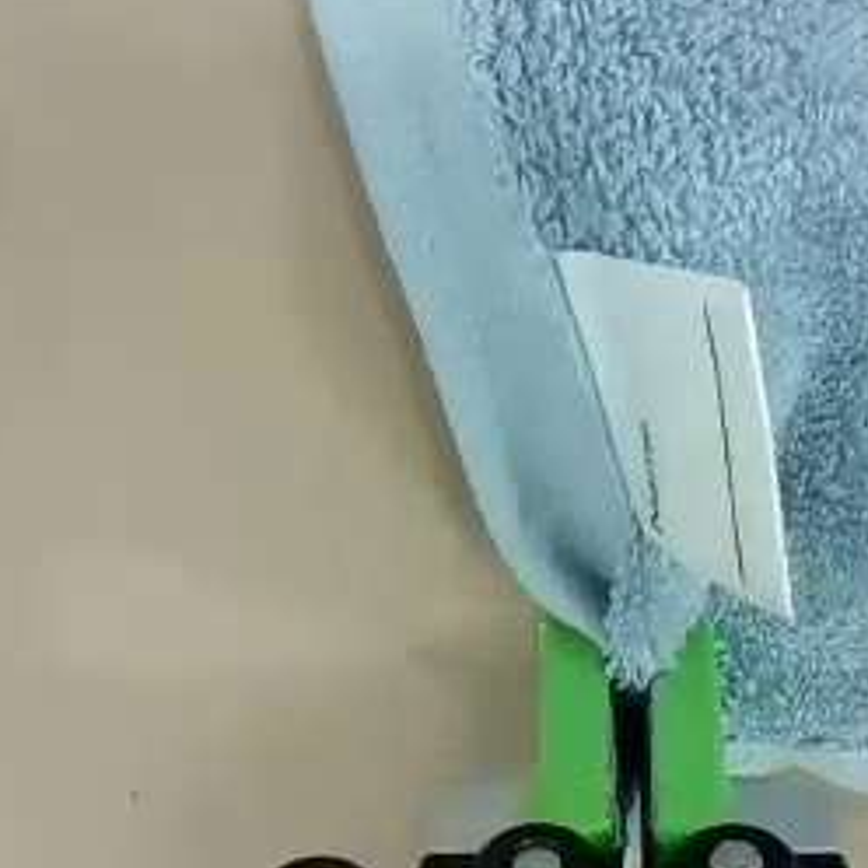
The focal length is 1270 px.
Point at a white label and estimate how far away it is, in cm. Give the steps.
Position in the image: (680, 435)
Edges: (649, 264), (750, 602)
Apparent size = √((750 - 649)² + (602 - 264)²) = 353 px
Actual size ≈ 3.9 cm
Distance from the camera = focal length × actual size / apparent size = 1270 × 3.9 / 353 = 14.0 cm
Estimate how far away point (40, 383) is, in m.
0.144
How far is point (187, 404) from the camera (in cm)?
14.5
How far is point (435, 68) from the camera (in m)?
0.129
